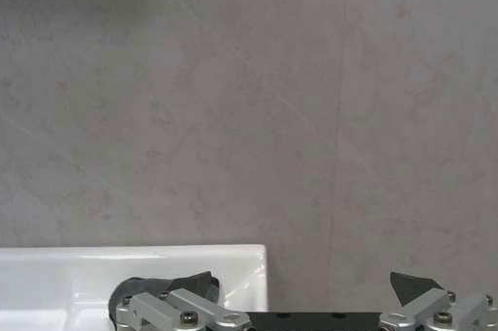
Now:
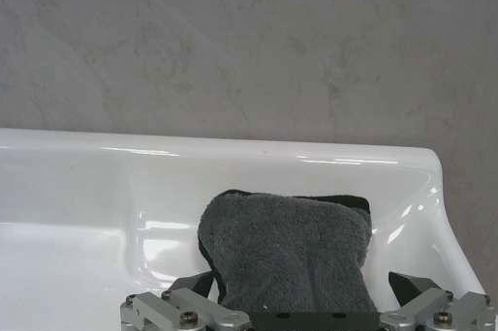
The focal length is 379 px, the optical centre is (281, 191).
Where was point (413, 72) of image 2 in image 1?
[242, 200]
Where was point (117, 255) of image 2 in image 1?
[59, 327]
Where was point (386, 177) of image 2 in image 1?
[231, 264]
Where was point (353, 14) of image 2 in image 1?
[200, 173]
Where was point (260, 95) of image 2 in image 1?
[153, 219]
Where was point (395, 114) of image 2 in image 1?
[238, 225]
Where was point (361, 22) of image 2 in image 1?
[206, 177]
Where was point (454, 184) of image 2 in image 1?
[289, 266]
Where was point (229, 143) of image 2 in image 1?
[135, 249]
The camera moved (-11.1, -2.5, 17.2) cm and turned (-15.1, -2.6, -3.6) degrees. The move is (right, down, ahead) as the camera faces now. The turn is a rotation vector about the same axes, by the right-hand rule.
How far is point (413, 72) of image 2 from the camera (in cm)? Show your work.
Same point in image 1: (242, 200)
Lens distortion: small
Without the rotation = (242, 200) rotated by (15.1, 2.6, 3.6) degrees = (261, 97)
Disparity in x = 261 − 413 = -152 px
Pixels from centre = 261 − 281 = -20 px
Depth = (focal length × move right − pixels from centre × move ahead) ÷ disparity = (379 × (-11.1) − (-20) × 17.2) ÷ (-152) = (-4206.9 − (-344)) ÷ (-152) = -3862.9 ÷ (-152) = 25.4 cm
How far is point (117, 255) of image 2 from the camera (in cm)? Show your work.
Same point in image 1: (59, 327)
Lens distortion: small
Without the rotation = (59, 327) rotated by (15.1, 2.6, 3.6) degrees = (88, 208)
Disparity in y = 208 − 255 = -47 px
Pixels from centre = 208 − 191 = 17 px
Depth = (focal length × move down − pixels from centre × move ahead) ÷ disparity = (379 × (-2.5) − 17 × 17.2) ÷ (-47) = (-947.5 − 292.4) ÷ (-47) = -1239.9 ÷ (-47) = 26.4 cm
